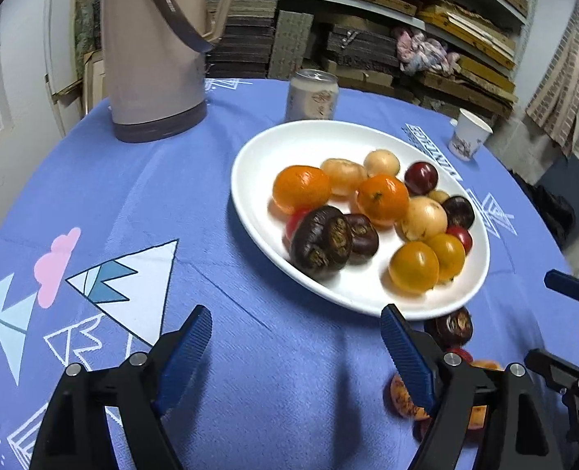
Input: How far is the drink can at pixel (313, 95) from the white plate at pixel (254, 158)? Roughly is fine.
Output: 118 millimeters
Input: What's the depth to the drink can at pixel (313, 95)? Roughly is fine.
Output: 267 millimeters
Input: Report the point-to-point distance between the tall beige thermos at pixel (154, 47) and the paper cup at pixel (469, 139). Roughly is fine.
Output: 508 millimeters
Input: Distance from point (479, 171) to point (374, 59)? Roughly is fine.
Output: 1004 millimeters
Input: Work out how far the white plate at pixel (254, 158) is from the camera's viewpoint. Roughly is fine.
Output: 231 millimeters
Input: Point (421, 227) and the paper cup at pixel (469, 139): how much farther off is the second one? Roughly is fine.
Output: 156 millimeters
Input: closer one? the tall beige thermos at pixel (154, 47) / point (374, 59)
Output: the tall beige thermos at pixel (154, 47)
